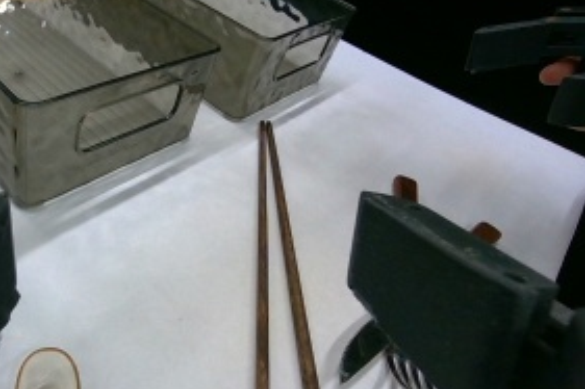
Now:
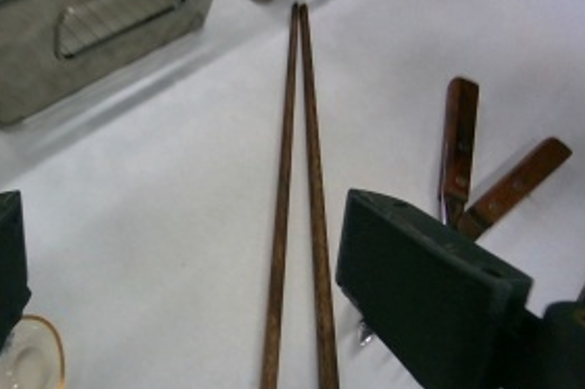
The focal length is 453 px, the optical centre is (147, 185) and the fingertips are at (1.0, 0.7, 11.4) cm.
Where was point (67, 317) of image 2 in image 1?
[82, 360]
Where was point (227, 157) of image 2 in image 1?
[214, 234]
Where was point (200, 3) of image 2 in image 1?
[185, 118]
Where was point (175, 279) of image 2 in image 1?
[174, 331]
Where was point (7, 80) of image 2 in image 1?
[37, 165]
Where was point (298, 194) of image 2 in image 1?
[276, 262]
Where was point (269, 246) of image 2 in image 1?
[253, 305]
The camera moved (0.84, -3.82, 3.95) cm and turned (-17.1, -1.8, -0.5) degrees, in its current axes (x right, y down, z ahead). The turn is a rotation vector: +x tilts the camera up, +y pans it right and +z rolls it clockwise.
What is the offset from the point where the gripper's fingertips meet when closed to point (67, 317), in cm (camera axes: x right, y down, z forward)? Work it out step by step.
Same point in image 1: (82, 360)
Lens distortion: small
Corrected for the turn = (82, 360) rotated by (17.1, 1.8, 0.5) degrees = (99, 216)
Shift in y = 216 - 317 = -101 px
Pixels from centre = 216 - 185 = 31 px
Depth = (focal length × move down - pixels from centre × move ahead) / shift = (453 × (-3.82) - 31 × 3.95) / (-101) = (-1730.46 - 122.45) / (-101) = -1852.91 / (-101) = 18.3 cm
Right of the camera = (x - centre x) × depth / focal length = (67 - 147) × 18.3 / 453 = -3.2 cm
Down from the camera = (y - centre y) × depth / focal length = (317 - 185) × 18.3 / 453 = 5.3 cm
Offset = (right, down, depth) - fingertips = (-3.2, 5.3, 18.3) - (1.0, 0.7, 11.4) = (-4.2, 4.6, 6.9) cm
If I closed now, would that point be between the fingertips? no
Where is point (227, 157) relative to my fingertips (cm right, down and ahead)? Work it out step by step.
Same point in image 1: (214, 234)
Lens distortion: small
Corrected for the turn = (214, 234) rotated by (17.1, 1.8, 0.5) degrees = (230, 98)
Shift in y = 98 - 157 = -59 px
Pixels from centre = 98 - 185 = -87 px
Depth = (focal length × move down - pixels from centre × move ahead) / shift = (453 × (-3.82) - (-87) × 3.95) / (-59) = (-1730.46 - (-343.65)) / (-59) = -1386.81 / (-59) = 23.5 cm
Right of the camera = (x - centre x) × depth / focal length = (227 - 147) × 23.5 / 453 = 4.2 cm
Down from the camera = (y - centre y) × depth / focal length = (157 - 185) × 23.5 / 453 = -1.5 cm
Offset = (right, down, depth) - fingertips = (4.2, -1.5, 23.5) - (1.0, 0.7, 11.4) = (3.2, -2.2, 12.1) cm
If I closed now, would that point be between the fingertips? no
